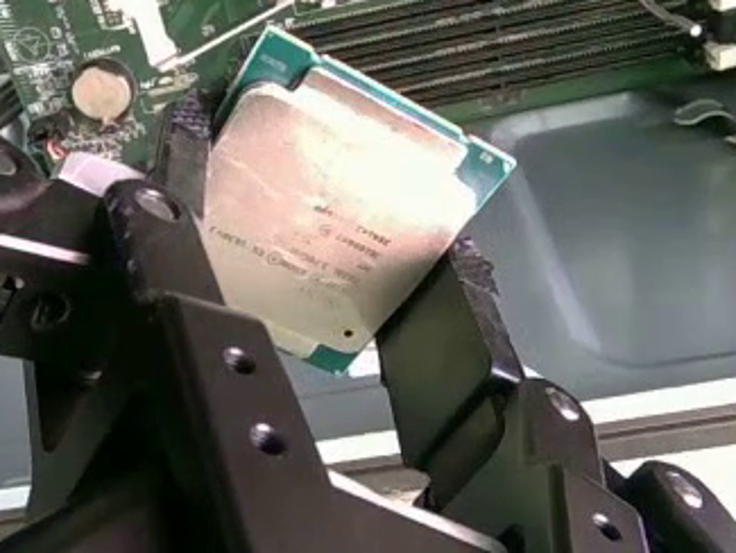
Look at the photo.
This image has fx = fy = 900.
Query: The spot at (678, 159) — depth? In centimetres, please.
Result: 29.0 centimetres from the camera.
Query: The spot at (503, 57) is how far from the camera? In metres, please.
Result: It's 0.305 metres away.
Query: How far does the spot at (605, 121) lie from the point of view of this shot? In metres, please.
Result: About 0.315 metres from the camera.
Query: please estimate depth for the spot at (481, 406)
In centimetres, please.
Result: The spot at (481, 406) sits about 13.0 centimetres away.
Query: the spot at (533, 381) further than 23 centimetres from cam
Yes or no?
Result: No.
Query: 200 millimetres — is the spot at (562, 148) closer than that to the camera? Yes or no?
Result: No.
